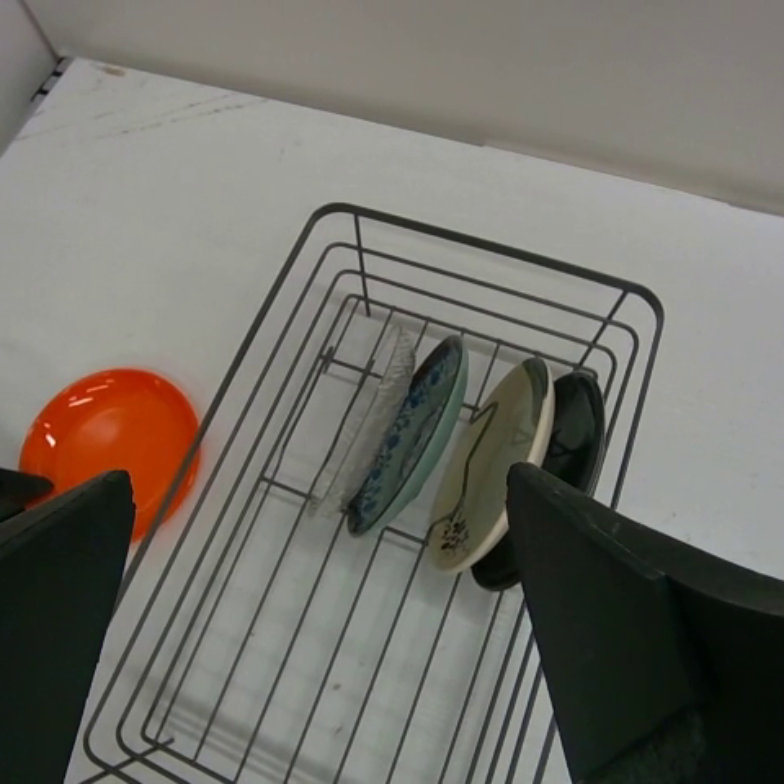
jaw tips to the plate located at 510,428 forward along the gripper's pointing direction (mm) ... 164
L/R of the plate located at 510,428 w.r.t. gripper ... right
end effector lateral offset to the rack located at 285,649 (mm) ... 35 left
